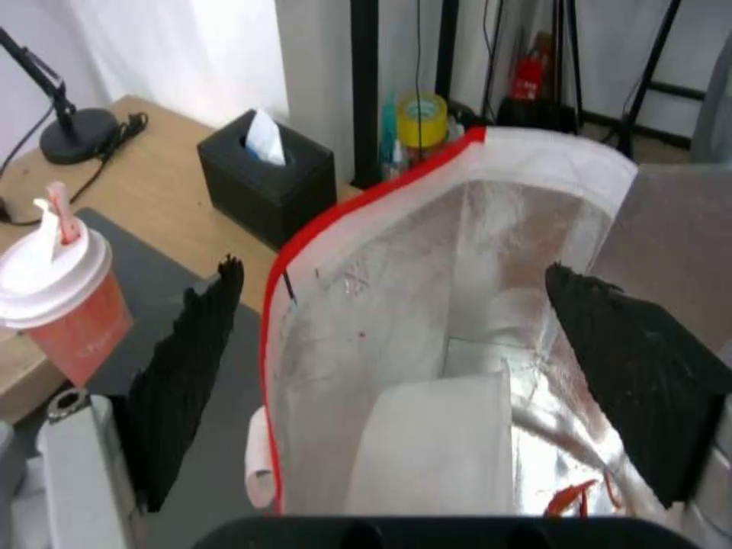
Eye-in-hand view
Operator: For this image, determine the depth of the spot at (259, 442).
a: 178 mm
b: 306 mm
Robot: a
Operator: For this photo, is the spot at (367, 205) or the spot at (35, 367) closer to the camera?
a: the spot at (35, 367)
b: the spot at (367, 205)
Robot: b
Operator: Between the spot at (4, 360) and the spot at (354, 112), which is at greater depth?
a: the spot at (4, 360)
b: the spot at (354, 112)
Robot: b
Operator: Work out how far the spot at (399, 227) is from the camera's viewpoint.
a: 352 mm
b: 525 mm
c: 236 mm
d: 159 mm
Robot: c
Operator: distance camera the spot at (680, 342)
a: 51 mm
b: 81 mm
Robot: b
